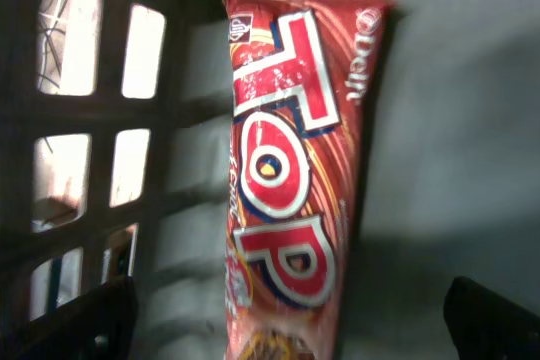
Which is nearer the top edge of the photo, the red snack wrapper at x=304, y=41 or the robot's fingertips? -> The red snack wrapper at x=304, y=41
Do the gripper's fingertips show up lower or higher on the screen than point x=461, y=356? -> Higher
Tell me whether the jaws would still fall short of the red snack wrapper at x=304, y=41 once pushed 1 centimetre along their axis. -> Yes
